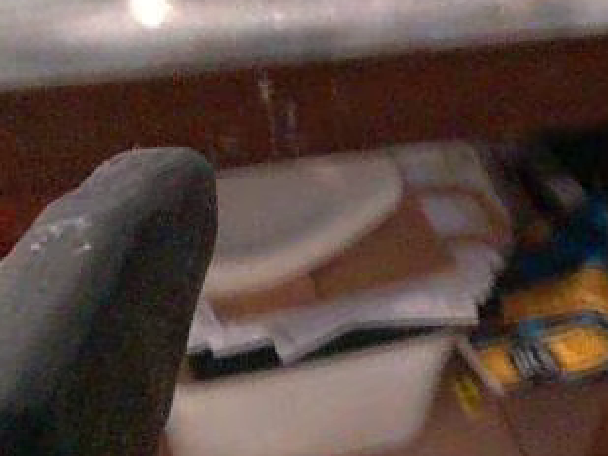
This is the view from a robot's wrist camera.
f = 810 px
Of the point at (243,144) and the point at (376,234), the lower depth value goes to the point at (243,144).
Of the point at (386,419) and the point at (252,335), the lower depth value goes to the point at (252,335).
Of the point at (309,439) and the point at (201,6), the lower depth value goes to the point at (201,6).
The 3D distance between the point at (243,144) and the point at (252,335) comes to 47 centimeters.
